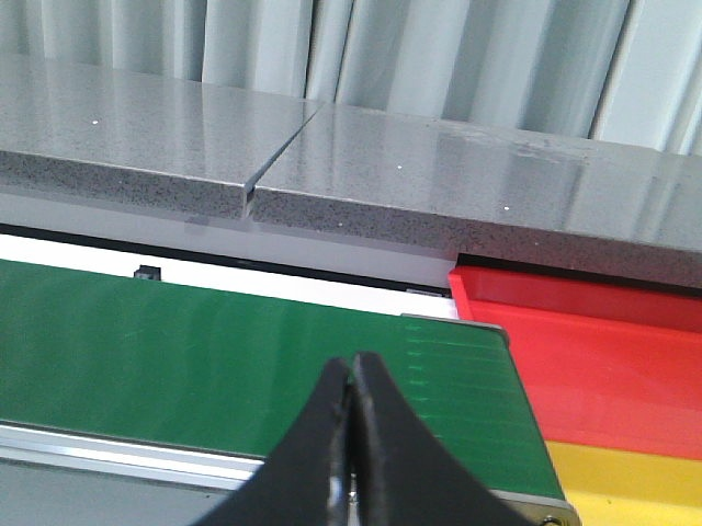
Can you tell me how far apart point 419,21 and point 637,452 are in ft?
3.099

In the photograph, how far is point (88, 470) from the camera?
10.19 inches

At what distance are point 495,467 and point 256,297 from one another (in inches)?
7.70

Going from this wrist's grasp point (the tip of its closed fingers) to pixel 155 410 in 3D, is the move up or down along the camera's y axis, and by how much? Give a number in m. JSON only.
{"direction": "down", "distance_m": 0.049}

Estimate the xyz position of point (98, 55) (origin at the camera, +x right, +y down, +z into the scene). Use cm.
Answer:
(-53.1, -41.5, 116.0)

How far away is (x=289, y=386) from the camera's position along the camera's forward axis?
0.304 meters

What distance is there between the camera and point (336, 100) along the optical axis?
3.696ft

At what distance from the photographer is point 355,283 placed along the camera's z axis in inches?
22.86

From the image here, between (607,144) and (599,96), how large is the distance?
10.5 centimetres

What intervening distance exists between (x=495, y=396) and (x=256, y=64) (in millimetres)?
964

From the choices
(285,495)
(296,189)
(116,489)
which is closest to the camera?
(285,495)

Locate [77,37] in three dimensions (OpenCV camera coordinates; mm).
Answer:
(-569, -447, 1147)

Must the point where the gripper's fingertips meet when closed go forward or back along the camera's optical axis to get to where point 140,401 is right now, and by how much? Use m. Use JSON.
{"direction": "forward", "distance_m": 0.161}

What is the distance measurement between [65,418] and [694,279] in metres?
0.550

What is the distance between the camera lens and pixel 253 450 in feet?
0.845

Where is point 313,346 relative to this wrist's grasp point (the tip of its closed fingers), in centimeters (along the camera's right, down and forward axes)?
(-2.5, 2.9, 22.4)

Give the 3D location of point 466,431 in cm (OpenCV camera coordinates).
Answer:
(6.3, 9.7, 29.0)

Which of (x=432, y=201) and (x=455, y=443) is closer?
(x=455, y=443)

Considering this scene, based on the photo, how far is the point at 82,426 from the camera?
0.259 m

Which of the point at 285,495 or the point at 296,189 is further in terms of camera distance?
the point at 296,189

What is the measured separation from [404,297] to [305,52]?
0.723m

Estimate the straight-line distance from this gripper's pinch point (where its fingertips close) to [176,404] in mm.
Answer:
192

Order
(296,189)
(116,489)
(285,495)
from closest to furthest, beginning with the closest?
(285,495) → (116,489) → (296,189)

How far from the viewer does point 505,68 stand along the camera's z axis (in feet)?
3.591

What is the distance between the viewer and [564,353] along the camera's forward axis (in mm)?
500

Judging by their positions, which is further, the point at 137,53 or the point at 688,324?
the point at 137,53

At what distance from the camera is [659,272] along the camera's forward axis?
1.748ft
